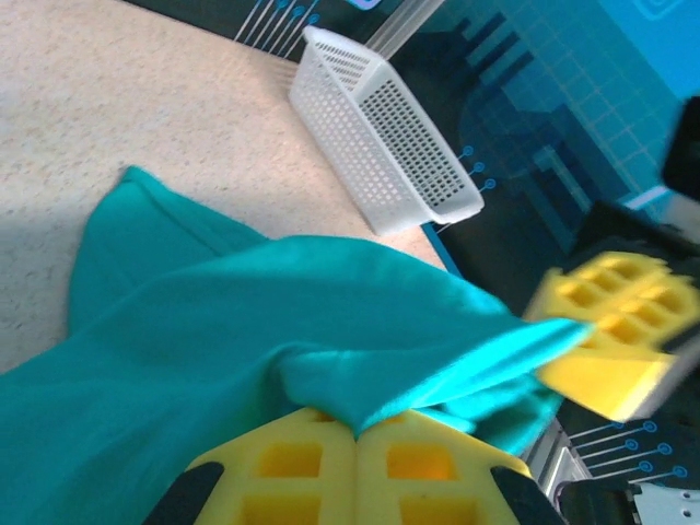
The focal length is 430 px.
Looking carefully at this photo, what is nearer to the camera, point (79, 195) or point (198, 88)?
point (79, 195)

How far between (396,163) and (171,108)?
0.280 meters

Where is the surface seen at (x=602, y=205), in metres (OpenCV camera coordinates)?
(0.120, -0.027, 0.201)

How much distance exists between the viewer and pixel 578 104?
0.659 meters

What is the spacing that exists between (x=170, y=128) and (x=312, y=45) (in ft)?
0.827

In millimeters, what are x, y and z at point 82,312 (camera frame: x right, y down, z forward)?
(-183, 34, 289)

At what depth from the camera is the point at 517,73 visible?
0.705 m

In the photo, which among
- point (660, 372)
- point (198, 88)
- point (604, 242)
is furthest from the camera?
point (198, 88)

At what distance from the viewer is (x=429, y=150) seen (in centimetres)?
77.8

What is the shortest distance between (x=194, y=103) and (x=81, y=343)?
0.352 meters

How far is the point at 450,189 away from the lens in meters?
0.769

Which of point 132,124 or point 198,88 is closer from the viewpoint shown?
point 132,124

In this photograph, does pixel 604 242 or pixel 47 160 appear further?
pixel 47 160

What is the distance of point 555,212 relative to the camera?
697 mm

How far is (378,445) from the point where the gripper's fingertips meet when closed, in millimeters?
25

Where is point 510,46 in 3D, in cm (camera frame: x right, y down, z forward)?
(26.8, -36.0, 70.6)

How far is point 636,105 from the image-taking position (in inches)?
24.25

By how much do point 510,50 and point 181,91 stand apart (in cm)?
53.3

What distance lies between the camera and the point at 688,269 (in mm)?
162

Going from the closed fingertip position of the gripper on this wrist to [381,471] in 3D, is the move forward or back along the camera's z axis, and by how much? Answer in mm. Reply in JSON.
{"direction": "back", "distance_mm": 31}

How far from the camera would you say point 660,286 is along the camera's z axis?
0.158 m

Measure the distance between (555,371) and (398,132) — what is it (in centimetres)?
70.3

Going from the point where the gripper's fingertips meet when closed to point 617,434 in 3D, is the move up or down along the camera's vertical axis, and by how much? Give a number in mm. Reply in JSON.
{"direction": "down", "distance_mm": 244}

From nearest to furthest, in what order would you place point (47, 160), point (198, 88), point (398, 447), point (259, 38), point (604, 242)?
point (398, 447) < point (604, 242) < point (47, 160) < point (198, 88) < point (259, 38)

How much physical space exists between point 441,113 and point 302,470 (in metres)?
0.803

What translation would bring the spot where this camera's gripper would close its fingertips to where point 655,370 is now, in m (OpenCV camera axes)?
(0.100, 0.002, 0.046)

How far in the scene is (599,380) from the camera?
0.146m
